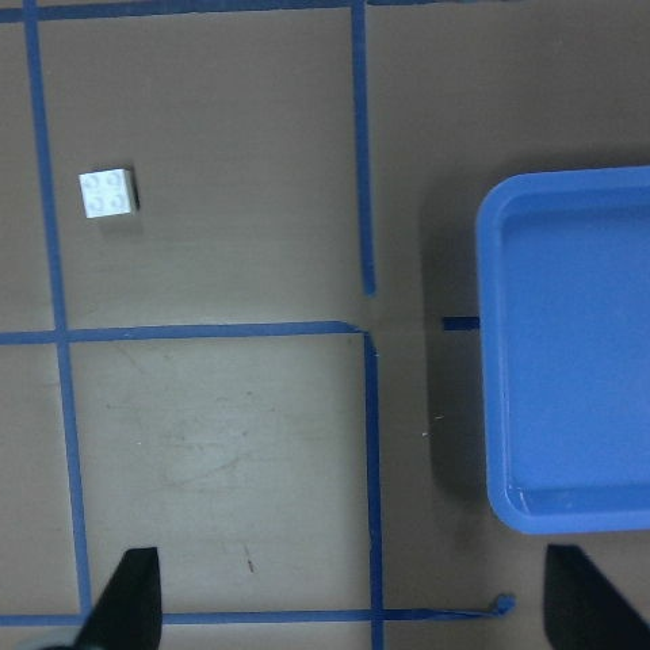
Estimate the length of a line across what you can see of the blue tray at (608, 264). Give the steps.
True size ≈ 26.1 cm
Edges: (605, 170), (620, 529)
Size in the image = √((620 - 605)² + (529 - 170)²) = 359 px
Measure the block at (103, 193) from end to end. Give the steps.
True size ≈ 3.7 cm
Edges: (83, 196), (133, 189)
Size in the image = √((133 - 83)² + (196 - 189)²) = 50 px
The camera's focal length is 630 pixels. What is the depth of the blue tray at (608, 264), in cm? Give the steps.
Depth = focal length · true size / size in the image = 630 · 26.1 / 359 = 45.8 cm
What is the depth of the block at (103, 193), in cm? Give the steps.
Depth = focal length · true size / size in the image = 630 · 3.7 / 50 = 46.6 cm
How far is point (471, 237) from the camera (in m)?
0.475
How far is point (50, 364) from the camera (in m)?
0.495
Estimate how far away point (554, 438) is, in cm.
49.4
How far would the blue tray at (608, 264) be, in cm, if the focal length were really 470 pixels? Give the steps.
Depth = focal length · true size / size in the image = 470 · 26.1 / 359 = 34.2 cm
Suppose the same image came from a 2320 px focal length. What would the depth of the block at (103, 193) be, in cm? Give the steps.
Depth = focal length · true size / size in the image = 2320 · 3.7 / 50 = 171.7 cm
